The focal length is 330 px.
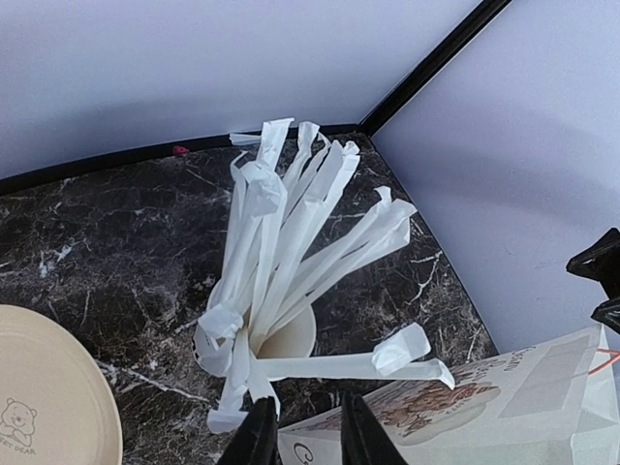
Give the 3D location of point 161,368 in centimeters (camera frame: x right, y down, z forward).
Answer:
(-13.2, 12.6, 27.6)

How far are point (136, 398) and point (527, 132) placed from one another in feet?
2.317

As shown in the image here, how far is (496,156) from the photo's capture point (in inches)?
21.91

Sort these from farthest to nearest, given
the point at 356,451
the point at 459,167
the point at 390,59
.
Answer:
the point at 459,167 → the point at 390,59 → the point at 356,451

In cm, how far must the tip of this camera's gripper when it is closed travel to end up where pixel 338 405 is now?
30.0

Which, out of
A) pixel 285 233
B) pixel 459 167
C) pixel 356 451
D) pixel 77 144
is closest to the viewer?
pixel 356 451

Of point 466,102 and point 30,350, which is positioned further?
point 466,102

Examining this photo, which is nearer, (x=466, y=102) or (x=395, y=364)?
(x=395, y=364)

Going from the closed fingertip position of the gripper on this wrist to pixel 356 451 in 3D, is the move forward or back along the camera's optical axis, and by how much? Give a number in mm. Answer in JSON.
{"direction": "back", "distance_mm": 28}

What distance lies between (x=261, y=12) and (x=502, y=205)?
549 millimetres

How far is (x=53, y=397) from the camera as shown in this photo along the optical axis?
8.00 inches

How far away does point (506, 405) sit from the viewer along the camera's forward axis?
16.2 cm

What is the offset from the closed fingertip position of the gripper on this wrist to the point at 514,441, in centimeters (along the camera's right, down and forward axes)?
(10.1, 4.7, 2.4)

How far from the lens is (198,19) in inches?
10.62

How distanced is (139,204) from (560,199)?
26.68 inches

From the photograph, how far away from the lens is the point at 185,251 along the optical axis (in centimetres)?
34.8

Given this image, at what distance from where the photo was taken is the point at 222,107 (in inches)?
16.52

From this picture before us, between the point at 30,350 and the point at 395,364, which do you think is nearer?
the point at 395,364

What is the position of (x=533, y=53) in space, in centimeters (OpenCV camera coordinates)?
(42.3, -32.9, 44.2)

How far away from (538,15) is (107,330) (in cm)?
79.6

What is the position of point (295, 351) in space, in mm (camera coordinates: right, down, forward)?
(-5, 91, 249)

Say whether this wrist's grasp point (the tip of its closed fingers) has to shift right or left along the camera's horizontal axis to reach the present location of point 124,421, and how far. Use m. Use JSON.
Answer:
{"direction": "left", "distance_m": 0.160}

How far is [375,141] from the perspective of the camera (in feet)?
2.437

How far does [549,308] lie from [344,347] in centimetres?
48.0

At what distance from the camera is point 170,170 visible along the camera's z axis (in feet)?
1.262

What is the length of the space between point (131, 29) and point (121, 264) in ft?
0.750

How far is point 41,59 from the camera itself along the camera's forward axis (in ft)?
0.651
